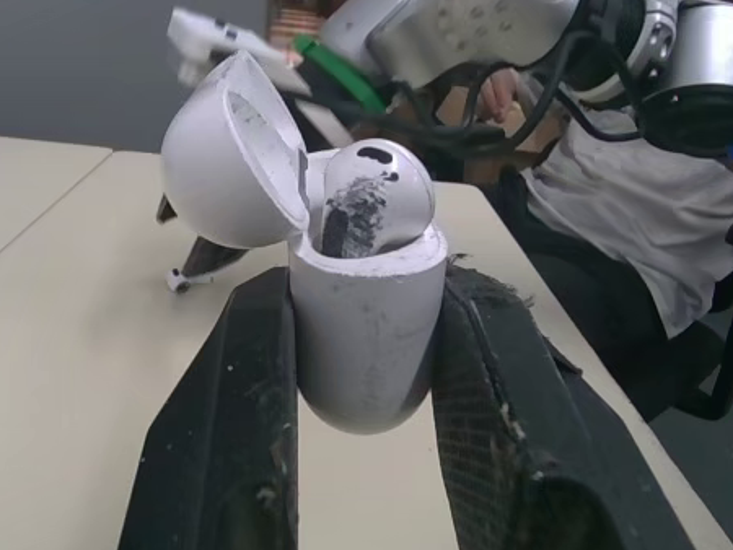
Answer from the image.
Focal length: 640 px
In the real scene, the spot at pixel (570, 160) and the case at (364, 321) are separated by 1.073 m, point to point.
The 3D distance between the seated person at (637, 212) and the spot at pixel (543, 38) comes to 0.849 m.
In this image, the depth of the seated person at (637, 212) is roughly 1.084 m.
